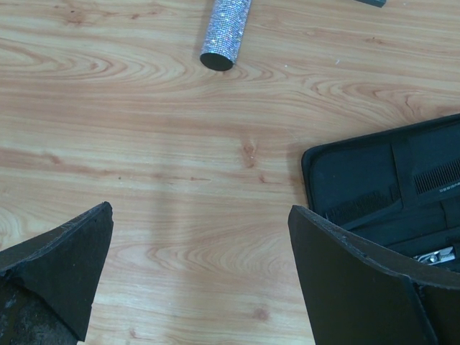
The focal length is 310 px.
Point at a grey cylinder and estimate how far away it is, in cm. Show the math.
Location: (226, 53)
Endpoints: (208, 29), (241, 37)
Span in the image = √((241 − 208)² + (37 − 29)²) = 34 px
Actual span ≈ 3.7 cm
Distance from the camera = focal length × actual span / span in the image = 310 × 3.7 / 34 = 33.7 cm
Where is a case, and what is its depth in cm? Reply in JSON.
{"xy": [404, 182], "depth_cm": 33.2}
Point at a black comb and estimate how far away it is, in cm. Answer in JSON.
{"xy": [456, 169], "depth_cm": 33.8}
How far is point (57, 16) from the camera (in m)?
0.358
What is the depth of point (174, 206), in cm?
33.2
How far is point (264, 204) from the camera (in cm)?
33.8
